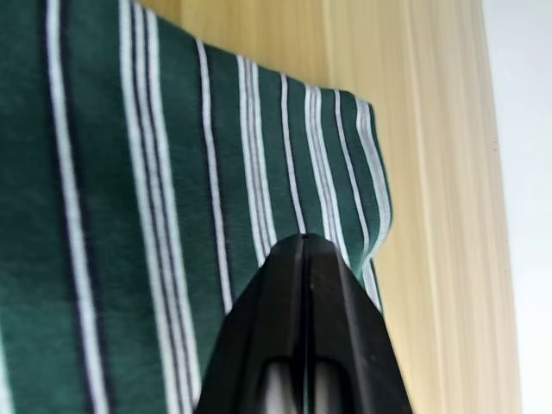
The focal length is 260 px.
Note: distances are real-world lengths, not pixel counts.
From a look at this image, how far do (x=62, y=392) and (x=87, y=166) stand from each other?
0.269ft

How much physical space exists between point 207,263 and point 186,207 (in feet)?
0.094

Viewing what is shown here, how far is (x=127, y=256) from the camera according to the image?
10.7 cm

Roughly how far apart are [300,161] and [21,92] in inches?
5.32

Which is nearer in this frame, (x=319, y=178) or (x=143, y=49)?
(x=143, y=49)

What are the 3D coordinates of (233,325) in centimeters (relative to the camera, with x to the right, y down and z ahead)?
(-1.1, 2.4, 6.0)

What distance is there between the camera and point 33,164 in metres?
0.090

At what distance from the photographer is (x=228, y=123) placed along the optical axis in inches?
5.45

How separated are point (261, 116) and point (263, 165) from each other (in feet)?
0.094

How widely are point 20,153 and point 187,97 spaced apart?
2.67 inches

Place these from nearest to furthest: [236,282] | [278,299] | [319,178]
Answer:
[278,299]
[236,282]
[319,178]

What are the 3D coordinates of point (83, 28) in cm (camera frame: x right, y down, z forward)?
(-7.6, -7.4, 9.9)

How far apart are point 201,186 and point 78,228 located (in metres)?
0.051

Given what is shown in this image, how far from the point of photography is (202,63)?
0.128 meters

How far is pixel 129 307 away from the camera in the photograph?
0.106 meters

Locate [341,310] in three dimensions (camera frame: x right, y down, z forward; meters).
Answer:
(0.014, 0.021, 0.060)

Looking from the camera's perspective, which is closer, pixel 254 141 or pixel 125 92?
pixel 125 92

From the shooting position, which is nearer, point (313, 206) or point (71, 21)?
point (71, 21)

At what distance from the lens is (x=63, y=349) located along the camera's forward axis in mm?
93

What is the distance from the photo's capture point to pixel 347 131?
0.680ft

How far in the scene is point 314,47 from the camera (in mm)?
200

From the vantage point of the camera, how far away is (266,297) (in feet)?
0.207

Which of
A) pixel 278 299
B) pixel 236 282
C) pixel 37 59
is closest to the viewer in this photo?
pixel 278 299
